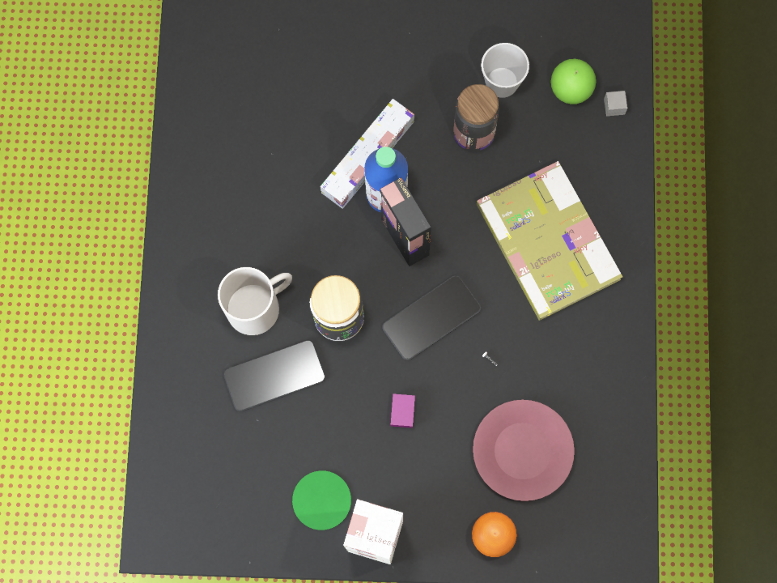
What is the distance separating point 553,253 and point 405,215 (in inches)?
11.41

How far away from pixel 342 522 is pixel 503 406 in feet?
1.040

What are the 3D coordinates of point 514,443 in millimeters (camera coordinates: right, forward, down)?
(203, 2259, 245)

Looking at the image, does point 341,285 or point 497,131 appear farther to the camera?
point 497,131

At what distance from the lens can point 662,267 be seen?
3157 millimetres

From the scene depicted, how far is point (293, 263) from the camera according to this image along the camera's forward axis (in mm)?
2336

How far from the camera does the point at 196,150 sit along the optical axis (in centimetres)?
238.3

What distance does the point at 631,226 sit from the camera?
2.345m

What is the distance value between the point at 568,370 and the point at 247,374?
1.723ft

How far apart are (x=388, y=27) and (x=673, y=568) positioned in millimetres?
1345

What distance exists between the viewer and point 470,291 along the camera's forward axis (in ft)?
7.593

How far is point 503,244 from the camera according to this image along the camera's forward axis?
91.28 inches

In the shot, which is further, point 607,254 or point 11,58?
point 11,58

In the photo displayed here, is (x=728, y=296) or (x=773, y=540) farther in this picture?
(x=728, y=296)

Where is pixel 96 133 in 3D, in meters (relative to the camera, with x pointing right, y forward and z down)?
(-0.676, 3.244, -0.367)

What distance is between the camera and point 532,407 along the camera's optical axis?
2.261 m

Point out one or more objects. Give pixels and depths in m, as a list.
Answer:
- block (402,410): 2.258 m
- phone (431,317): 2.304 m

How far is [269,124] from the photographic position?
239.3cm
